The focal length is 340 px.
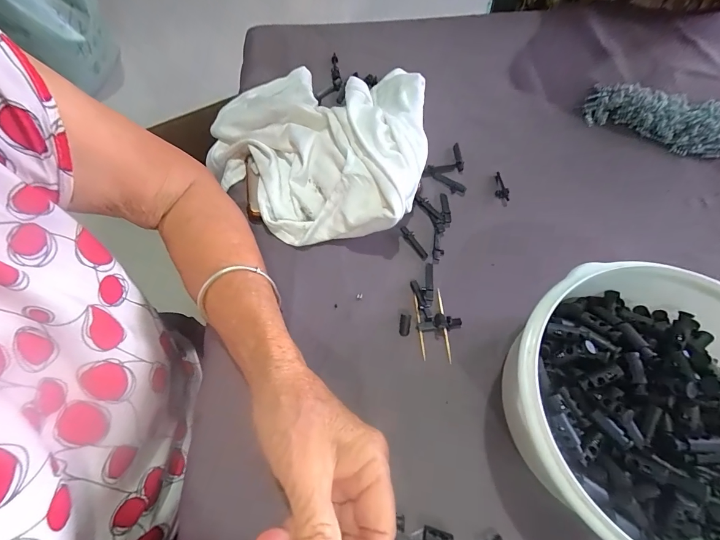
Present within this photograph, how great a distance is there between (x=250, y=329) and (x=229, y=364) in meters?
0.065

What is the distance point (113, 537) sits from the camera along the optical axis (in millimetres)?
243

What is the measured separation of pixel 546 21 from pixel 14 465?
64.4cm

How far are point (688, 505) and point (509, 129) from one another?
33.1 cm

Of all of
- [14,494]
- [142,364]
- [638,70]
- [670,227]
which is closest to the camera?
[14,494]

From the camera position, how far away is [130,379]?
0.238 meters

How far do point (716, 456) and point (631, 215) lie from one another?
198 millimetres

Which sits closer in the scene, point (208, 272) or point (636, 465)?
point (636, 465)

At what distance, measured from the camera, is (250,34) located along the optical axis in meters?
0.419

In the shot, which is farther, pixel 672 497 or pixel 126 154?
pixel 126 154

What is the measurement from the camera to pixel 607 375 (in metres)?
0.206

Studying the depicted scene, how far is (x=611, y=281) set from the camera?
228 mm

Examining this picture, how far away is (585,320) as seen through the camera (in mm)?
226

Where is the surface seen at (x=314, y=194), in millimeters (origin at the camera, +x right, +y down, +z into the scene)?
(-42, -69, 316)

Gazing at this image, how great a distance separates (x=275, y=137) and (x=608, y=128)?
34.2 cm

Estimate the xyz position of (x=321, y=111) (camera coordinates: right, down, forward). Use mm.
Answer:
(-36, -150, 324)

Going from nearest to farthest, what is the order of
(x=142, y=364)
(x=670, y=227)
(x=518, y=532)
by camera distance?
(x=518, y=532) → (x=142, y=364) → (x=670, y=227)

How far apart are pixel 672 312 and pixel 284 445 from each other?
271 mm

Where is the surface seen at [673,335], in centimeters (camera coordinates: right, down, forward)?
(19.6, 4.1, 21.4)

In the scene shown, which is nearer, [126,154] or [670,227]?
[126,154]

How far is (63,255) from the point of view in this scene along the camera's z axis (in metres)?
0.206

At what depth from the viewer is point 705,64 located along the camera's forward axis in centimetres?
38.2

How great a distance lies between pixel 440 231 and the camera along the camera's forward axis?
1.018 feet
